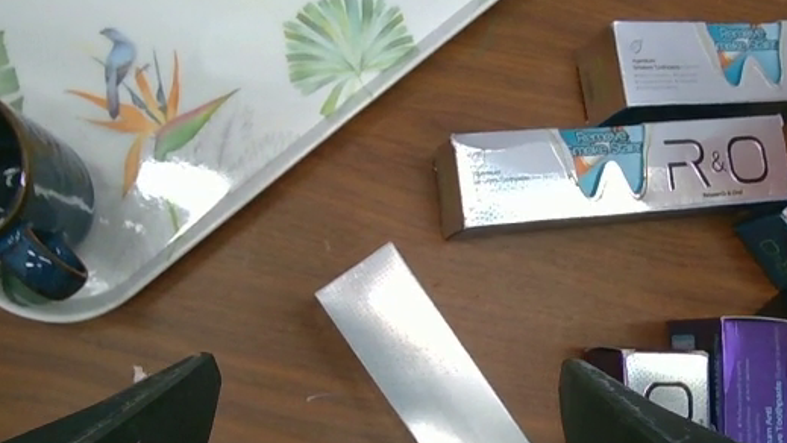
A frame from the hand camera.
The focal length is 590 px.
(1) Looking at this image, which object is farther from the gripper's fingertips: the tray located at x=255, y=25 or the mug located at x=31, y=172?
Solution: tray
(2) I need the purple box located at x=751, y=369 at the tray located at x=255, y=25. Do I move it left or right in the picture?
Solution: left
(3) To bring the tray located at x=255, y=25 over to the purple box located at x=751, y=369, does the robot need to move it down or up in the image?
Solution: down
